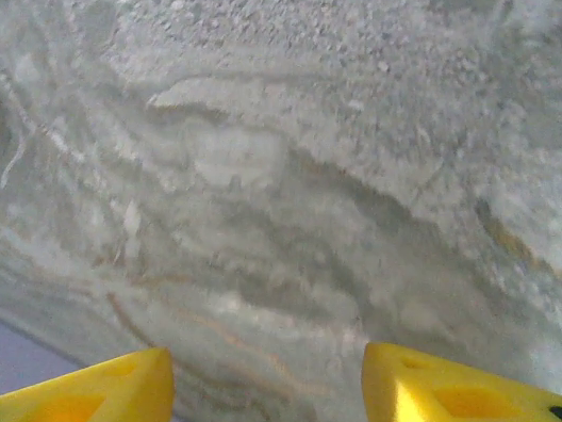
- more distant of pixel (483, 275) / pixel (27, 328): Pixel (27, 328)
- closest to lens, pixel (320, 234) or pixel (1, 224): Pixel (320, 234)
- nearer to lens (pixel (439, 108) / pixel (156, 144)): Pixel (439, 108)
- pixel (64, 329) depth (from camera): 13 centimeters
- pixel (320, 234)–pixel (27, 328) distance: 11 centimeters
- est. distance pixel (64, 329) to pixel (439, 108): 13 centimeters
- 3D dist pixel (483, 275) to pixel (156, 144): 8 centimeters
